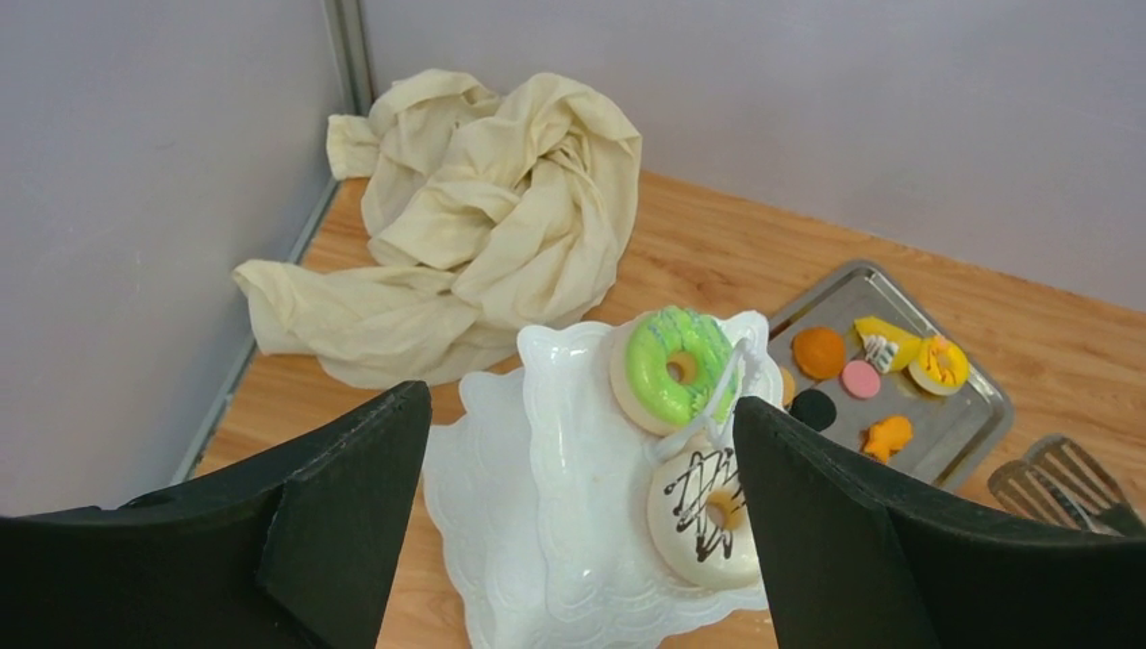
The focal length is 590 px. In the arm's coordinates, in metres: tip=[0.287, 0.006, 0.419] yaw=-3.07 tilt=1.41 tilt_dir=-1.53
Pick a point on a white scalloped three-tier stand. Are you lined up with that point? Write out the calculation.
White scalloped three-tier stand: at (538, 467)
Where the gripper would land if it went straight down: (509, 565)
Gap right in the image ≈ 0.004 m
Gap up in the image ≈ 0.028 m
Image right, in the arm's axes = (cos(yaw), sin(yaw)) = (cos(-3.07), sin(-3.07)) = (-0.997, -0.072)
Image up, in the arm's axes = (-sin(yaw), cos(yaw)) = (0.072, -0.997)
Move = gap right × image right + gap up × image up = 0.004 × (-0.997, -0.072) + 0.028 × (0.072, -0.997) = (-0.002, -0.028) m
Target = tip + move = (0.287, 0.006) + (-0.002, -0.028) = (0.285, -0.022) m
Distance to move = √((-0.002)² + (-0.028)²) = 0.028 m
Lined up (within 0.02 m)? 0.028 ≥ 0.02, so no
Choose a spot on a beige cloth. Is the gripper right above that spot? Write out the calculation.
Beige cloth: at (499, 202)
Where the gripper would land if it went straight down: (509, 565)
Gap right in the image ≈ -0.034 m
Gap up in the image ≈ 0.327 m
Image right, in the arm's axes = (cos(yaw), sin(yaw)) = (cos(-3.07), sin(-3.07)) = (-0.997, -0.072)
Image up, in the arm's axes = (-sin(yaw), cos(yaw)) = (0.072, -0.997)
Move = gap right × image right + gap up × image up = -0.034 × (-0.997, -0.072) + 0.327 × (0.072, -0.997) = (0.057, -0.324) m
Target = tip + move = (0.287, 0.006) + (0.057, -0.324) = (0.344, -0.318) m
Distance to move = √(0.057² + (-0.324)²) = 0.329 m
Lined up (within 0.02 m)? 0.329 ≥ 0.02, so no
